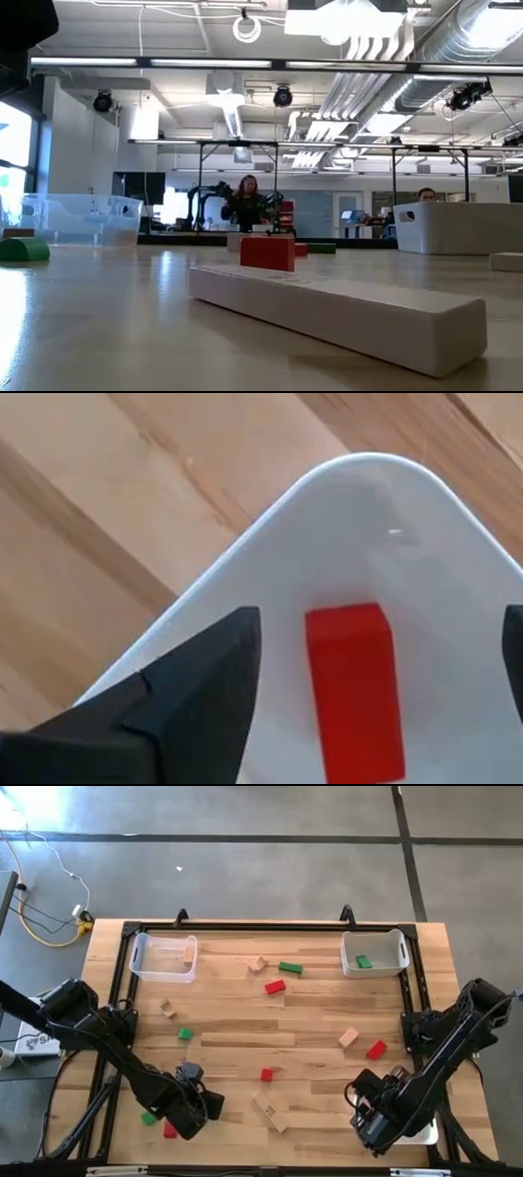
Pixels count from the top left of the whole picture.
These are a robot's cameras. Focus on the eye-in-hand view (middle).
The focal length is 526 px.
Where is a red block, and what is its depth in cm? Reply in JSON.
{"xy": [352, 689], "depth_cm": 17.9}
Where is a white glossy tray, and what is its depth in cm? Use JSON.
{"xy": [374, 522], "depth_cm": 20.7}
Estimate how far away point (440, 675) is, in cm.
22.3
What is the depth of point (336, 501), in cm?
20.3
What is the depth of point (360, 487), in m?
0.20
